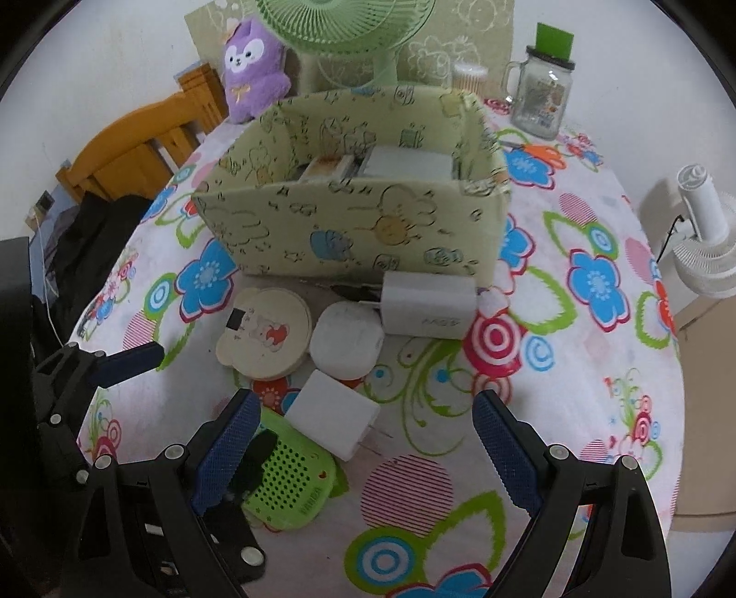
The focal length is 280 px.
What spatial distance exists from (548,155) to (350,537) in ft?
1.512

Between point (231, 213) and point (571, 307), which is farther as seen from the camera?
point (571, 307)

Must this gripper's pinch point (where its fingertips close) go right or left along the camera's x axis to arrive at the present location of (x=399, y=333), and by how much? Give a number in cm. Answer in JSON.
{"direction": "right", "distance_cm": 2.2}

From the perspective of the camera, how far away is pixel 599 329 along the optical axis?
6.95 inches

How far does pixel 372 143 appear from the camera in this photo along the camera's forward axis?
9.46 inches

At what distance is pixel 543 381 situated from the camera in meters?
0.169

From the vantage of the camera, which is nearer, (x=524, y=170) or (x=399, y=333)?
(x=399, y=333)

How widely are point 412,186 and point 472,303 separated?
7.3 cm

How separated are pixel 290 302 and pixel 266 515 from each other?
0.156 m

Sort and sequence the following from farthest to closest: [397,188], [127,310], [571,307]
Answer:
[127,310]
[571,307]
[397,188]

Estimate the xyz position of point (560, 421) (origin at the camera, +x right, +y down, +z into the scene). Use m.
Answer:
(0.136, 0.075, 0.154)

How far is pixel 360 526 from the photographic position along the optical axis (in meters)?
0.144

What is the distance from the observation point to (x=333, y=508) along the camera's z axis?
0.151 meters

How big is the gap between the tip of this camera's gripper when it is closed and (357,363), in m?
0.050

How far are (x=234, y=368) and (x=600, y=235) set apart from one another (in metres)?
0.376

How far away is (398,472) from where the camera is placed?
0.518 feet

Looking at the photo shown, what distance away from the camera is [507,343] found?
0.605 feet

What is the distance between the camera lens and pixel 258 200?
144 mm

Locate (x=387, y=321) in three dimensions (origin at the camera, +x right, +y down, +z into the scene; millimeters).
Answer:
(13, 4, 176)

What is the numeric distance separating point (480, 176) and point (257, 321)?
19.0cm

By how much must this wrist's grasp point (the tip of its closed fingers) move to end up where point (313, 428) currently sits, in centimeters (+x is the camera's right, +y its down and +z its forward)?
(-3.1, 2.9, 2.4)

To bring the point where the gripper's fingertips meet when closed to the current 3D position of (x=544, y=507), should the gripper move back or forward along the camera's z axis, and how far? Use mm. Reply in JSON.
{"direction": "back", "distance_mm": 83}

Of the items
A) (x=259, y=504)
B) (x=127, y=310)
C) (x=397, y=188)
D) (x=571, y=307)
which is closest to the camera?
(x=397, y=188)

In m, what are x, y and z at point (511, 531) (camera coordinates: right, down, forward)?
(0.096, 0.143, 0.127)

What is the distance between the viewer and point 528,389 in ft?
0.552

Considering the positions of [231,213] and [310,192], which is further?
[231,213]

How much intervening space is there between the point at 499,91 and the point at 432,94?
12.73 inches
